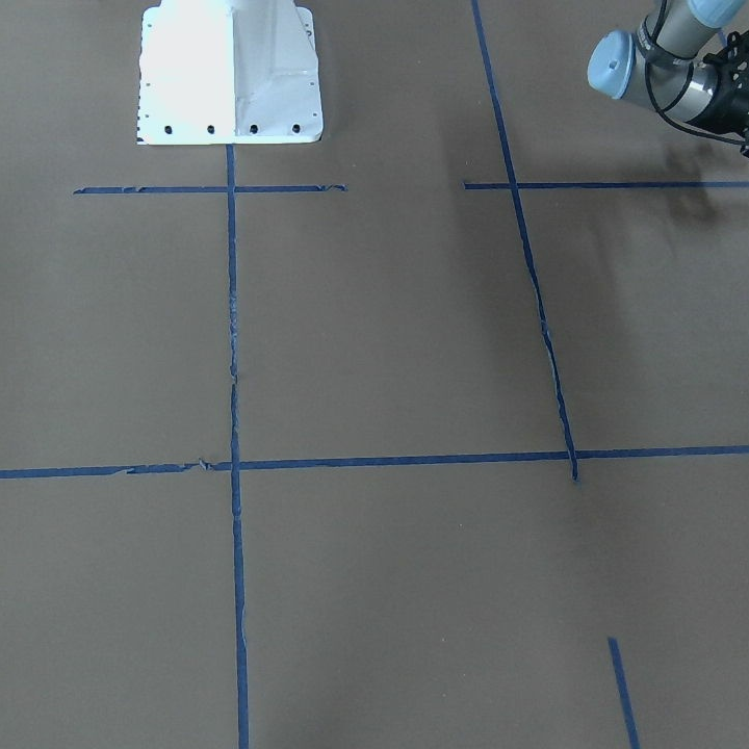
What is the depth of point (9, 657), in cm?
74.1
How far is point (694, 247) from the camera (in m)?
0.99
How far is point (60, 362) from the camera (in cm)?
88.0
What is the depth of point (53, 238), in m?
0.95
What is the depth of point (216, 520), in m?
0.81
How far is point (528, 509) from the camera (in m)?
0.83
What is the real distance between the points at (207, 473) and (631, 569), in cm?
49.1
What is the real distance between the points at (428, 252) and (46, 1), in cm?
72.4
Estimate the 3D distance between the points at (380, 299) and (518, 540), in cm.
34.1
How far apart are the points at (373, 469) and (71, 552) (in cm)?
35.3
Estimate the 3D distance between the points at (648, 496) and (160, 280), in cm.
65.0
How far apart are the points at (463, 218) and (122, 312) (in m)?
0.48
